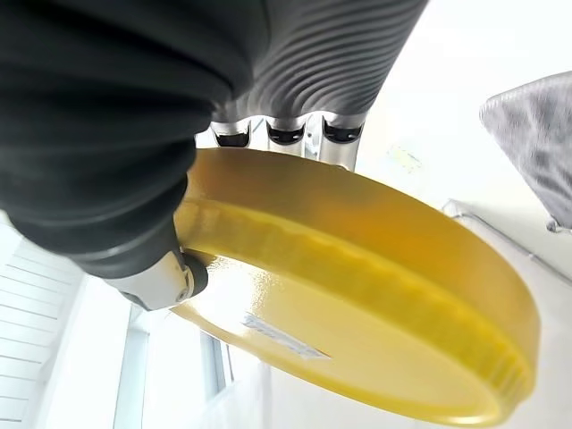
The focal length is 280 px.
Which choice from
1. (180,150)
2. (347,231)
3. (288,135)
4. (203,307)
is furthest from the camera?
(203,307)

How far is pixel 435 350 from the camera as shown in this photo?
0.098 meters

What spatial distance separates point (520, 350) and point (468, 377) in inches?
0.90

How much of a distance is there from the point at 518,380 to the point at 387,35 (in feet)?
0.422

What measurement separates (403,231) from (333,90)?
0.054 m

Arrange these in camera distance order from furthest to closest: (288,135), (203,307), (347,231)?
(203,307) > (288,135) > (347,231)

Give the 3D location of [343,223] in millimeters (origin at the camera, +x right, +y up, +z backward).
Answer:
(23, 2, -93)

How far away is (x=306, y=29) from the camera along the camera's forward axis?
7.0cm

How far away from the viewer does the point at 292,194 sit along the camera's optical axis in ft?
0.320

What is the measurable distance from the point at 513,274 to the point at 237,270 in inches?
4.59

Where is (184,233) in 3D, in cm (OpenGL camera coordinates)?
(-3.3, -0.2, -10.3)

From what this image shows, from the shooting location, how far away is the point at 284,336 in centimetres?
19.3

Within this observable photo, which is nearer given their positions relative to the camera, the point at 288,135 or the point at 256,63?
the point at 256,63

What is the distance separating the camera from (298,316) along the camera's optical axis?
6.16 inches

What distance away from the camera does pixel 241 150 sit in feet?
0.368

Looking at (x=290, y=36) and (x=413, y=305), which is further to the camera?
(x=413, y=305)

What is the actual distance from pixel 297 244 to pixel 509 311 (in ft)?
0.279

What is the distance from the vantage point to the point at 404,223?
3.89 inches

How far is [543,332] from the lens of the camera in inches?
21.29

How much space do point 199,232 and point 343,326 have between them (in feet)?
0.294

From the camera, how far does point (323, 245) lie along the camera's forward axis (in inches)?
3.61

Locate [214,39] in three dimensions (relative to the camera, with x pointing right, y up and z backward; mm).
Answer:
(-11, 35, -52)
